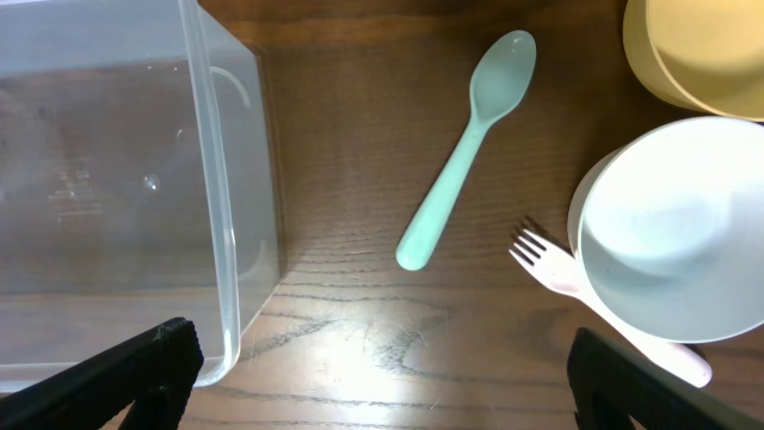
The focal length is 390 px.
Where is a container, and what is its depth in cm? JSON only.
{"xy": [139, 246], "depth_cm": 27.7}
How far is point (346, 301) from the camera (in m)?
0.271
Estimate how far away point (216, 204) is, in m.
0.162
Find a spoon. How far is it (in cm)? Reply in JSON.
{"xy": [503, 73], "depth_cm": 23.1}
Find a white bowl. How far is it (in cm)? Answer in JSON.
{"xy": [666, 214], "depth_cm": 24.3}
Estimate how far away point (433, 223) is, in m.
0.254
